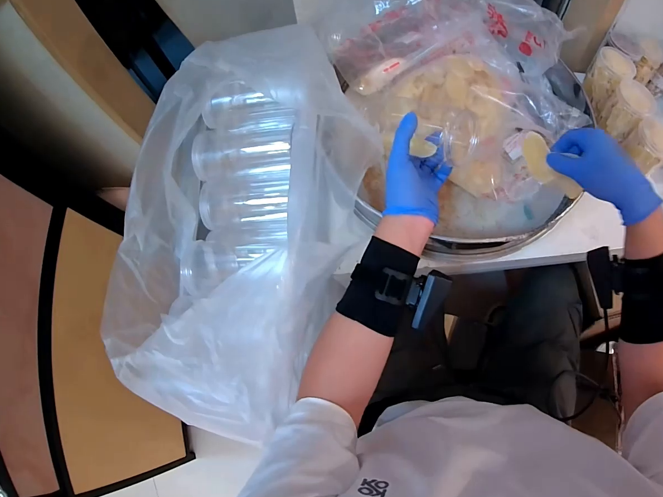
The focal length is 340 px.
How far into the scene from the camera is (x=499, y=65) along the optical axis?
1.675ft

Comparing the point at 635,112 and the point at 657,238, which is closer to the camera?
the point at 657,238

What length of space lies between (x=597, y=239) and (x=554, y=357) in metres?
0.207

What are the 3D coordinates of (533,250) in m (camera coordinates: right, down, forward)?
(0.299, 0.004, 0.447)

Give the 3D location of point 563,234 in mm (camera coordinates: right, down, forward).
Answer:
(355, -20, 441)

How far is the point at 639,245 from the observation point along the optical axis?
230 millimetres

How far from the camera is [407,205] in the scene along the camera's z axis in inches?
14.47

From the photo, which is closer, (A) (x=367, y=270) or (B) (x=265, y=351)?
(B) (x=265, y=351)

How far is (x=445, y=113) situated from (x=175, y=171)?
418mm

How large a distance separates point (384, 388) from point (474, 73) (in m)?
0.537

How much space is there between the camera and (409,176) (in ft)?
1.196

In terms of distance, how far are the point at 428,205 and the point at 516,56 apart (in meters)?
0.435

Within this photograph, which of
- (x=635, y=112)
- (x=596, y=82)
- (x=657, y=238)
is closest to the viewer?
(x=657, y=238)

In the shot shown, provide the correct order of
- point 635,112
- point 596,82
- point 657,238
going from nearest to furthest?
point 657,238, point 635,112, point 596,82

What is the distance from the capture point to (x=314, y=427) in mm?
304

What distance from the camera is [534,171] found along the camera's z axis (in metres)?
0.353

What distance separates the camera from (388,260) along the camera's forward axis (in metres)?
0.385

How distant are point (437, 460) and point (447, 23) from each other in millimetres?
624

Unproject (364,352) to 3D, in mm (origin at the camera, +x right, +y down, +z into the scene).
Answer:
(33, 114, 361)

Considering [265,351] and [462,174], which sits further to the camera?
[462,174]

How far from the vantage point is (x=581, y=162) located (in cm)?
29.6

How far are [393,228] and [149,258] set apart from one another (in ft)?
1.127

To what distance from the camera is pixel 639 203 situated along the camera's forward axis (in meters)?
0.222
